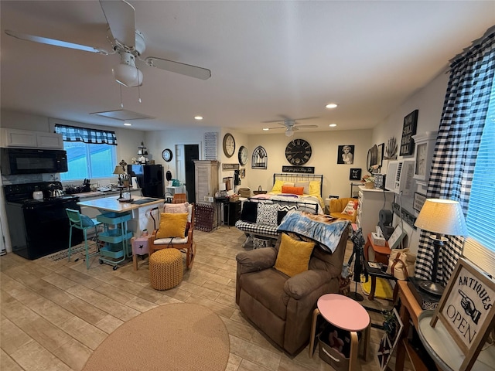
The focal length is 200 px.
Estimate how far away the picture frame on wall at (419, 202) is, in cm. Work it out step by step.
Edges: (421, 193), (416, 211)
True span ≈ 18.9 cm
Span in the image = √((421 - 416)² + (211 - 193)²) = 19 px
Depth = focal length × true span / span in the image = 200 × 18.9 / 19 = 198.9 cm
